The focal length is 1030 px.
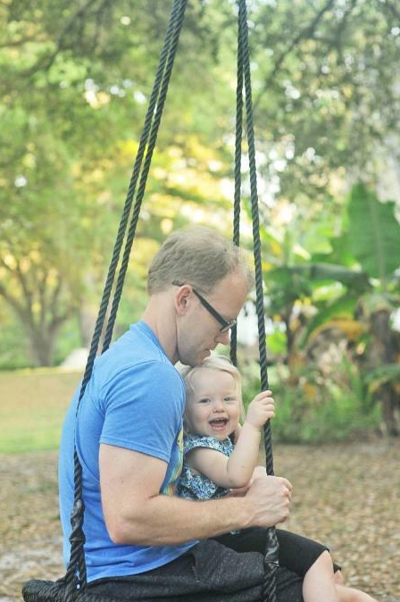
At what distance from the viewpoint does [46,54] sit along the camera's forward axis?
11.1 m

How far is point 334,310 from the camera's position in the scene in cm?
1167

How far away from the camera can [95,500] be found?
261 centimetres

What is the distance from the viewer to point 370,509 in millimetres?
7965

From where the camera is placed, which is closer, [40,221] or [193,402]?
[193,402]

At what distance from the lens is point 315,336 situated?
39.7 feet

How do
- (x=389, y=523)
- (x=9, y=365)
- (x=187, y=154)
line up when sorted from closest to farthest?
1. (x=389, y=523)
2. (x=187, y=154)
3. (x=9, y=365)

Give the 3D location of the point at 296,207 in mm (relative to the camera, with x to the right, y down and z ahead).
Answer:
(1132, -1090, 12126)

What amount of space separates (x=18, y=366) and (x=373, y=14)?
2833cm

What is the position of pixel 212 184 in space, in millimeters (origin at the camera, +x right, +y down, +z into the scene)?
(346, -3354, 29822)

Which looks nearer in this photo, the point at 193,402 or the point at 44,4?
the point at 193,402

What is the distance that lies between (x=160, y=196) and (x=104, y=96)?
39.1 feet

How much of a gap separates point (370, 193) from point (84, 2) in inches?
141

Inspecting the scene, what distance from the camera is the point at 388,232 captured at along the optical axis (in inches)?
439

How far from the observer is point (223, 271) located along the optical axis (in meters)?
2.70

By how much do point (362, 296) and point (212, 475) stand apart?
9107mm

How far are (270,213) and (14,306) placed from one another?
25417mm

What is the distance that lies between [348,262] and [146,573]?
32.8ft

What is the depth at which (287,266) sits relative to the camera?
37.6 feet

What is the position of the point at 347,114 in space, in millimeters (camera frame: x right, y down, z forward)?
(1721, -2168, 12117)

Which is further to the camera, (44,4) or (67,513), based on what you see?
(44,4)

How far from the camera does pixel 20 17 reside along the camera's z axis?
393 inches

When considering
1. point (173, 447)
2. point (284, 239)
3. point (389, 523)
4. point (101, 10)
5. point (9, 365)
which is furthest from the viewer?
point (9, 365)
